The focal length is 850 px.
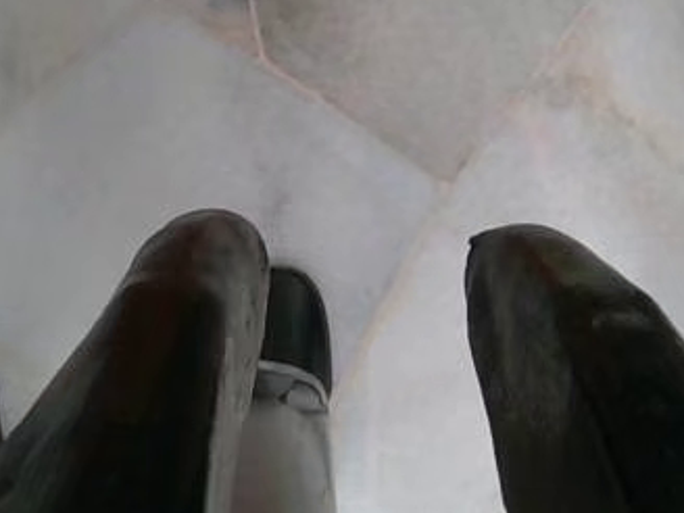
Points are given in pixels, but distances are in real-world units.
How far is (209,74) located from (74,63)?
0.340ft

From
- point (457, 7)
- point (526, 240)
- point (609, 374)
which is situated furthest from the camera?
point (457, 7)

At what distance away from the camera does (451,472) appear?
0.66 metres

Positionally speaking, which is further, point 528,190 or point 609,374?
point 528,190

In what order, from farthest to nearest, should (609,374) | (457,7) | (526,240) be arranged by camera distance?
(457,7) > (526,240) > (609,374)

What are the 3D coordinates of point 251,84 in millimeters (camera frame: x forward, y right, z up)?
(632, -70, 131)

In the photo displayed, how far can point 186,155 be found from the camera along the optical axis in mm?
635

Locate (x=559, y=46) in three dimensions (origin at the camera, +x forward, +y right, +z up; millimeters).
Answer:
(636, 166, 160)

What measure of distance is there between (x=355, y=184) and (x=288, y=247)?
6.9 centimetres

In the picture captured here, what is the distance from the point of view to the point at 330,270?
64.3 centimetres

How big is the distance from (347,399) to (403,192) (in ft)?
0.53

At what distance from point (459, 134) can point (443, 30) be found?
81 mm

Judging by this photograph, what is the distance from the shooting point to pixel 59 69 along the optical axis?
627 mm

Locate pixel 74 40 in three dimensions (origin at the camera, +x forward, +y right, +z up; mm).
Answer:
(626, -205, 165)

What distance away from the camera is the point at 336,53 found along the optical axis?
0.63m

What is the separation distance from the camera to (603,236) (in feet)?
2.12

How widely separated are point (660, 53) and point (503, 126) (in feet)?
0.44

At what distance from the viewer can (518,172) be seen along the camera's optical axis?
64.2 cm

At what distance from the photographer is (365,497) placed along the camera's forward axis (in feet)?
2.15

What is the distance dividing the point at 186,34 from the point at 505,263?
0.57 metres

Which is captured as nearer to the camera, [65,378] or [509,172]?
[65,378]

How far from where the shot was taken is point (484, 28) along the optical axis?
63.3cm

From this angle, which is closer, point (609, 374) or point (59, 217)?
point (609, 374)
